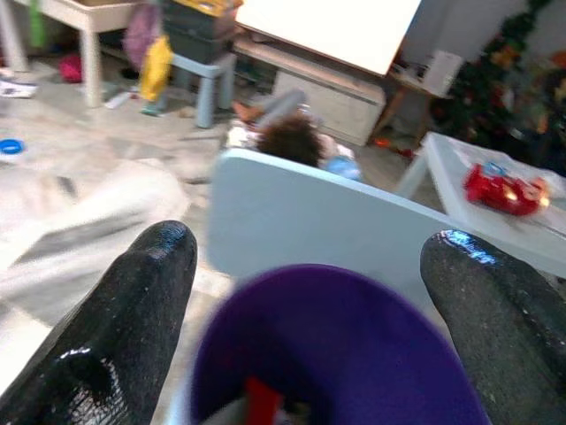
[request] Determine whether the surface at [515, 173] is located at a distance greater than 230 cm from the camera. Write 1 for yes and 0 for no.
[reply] 0
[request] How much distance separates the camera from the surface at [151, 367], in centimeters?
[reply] ~6.9 cm.
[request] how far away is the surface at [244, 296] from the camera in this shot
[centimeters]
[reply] ~35.2 cm.
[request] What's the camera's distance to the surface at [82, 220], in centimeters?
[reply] ~107.5 cm.
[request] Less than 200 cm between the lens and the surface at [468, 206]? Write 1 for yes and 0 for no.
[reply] 1
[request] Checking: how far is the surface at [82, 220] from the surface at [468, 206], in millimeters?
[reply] ~1077 mm.
